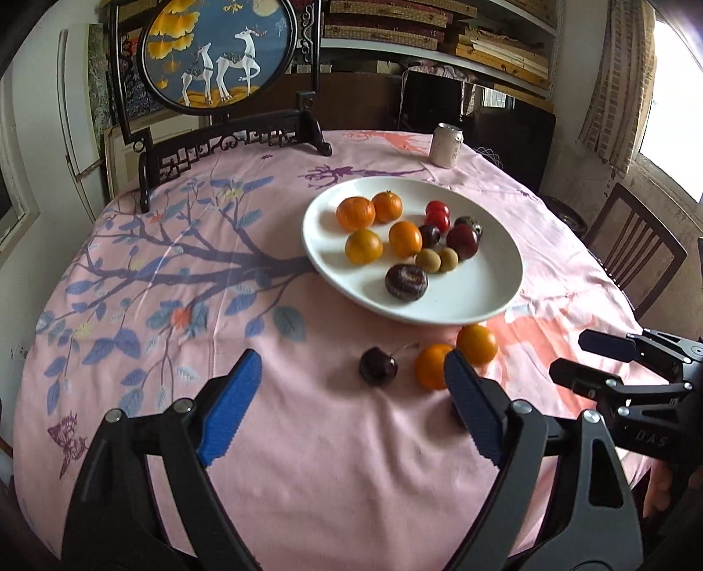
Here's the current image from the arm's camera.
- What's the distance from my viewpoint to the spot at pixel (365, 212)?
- 30.3 cm
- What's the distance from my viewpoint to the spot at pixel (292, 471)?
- 14.7 cm
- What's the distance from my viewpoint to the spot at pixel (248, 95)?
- 40.6 cm
